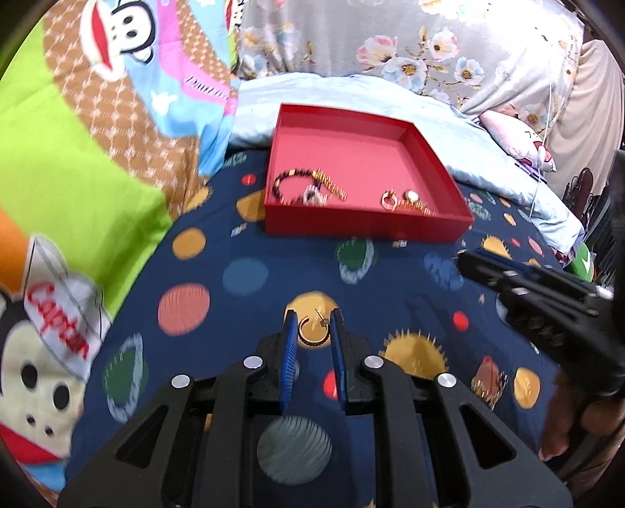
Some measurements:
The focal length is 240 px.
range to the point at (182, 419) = 1.8 inches
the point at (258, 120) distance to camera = 15.6 inches
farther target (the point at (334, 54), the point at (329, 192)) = the point at (334, 54)
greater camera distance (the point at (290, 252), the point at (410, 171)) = the point at (410, 171)
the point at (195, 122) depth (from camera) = 11.6 inches
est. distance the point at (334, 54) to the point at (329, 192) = 38.6 inches
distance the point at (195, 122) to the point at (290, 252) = 10.3 inches
